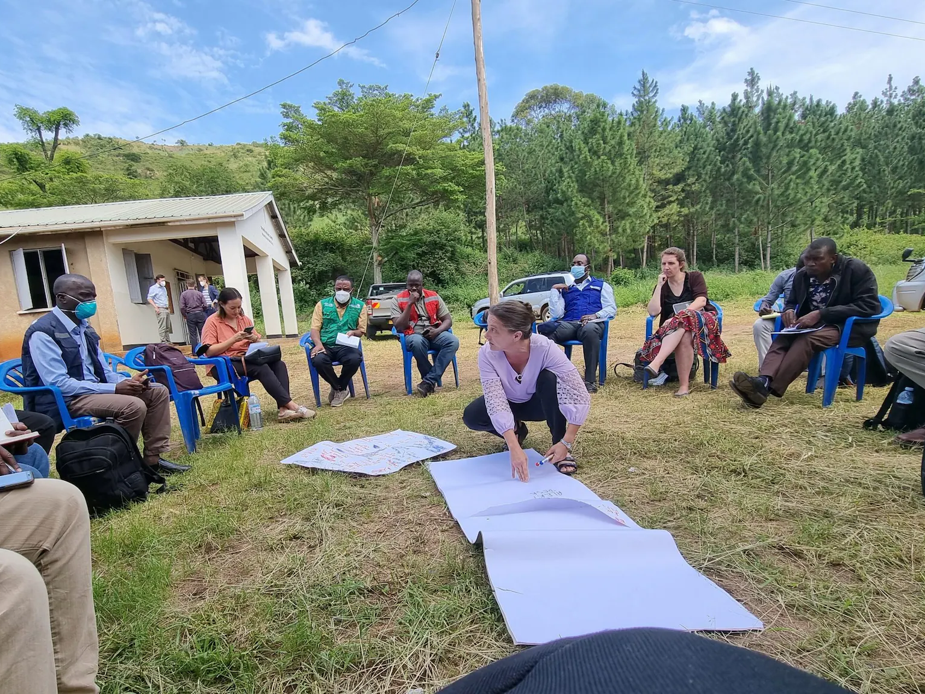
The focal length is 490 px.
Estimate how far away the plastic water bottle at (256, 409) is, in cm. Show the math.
Edges: (253, 393), (257, 430)
True size ≈ 31.6 cm
Apparent size = √((257 - 253)² + (430 - 393)²) = 37 px
Depth = focal length · true size / apparent size = 490 · 31.6 / 37 = 418.5 cm
